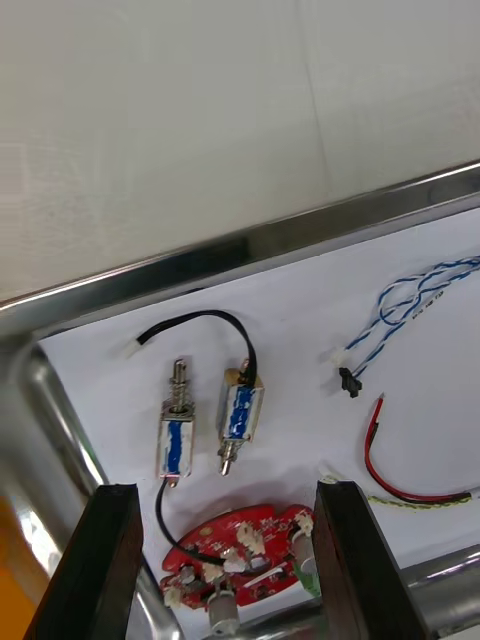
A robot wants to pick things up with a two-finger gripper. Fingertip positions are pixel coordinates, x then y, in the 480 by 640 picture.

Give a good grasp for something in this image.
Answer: [[152, 494], [199, 344]]

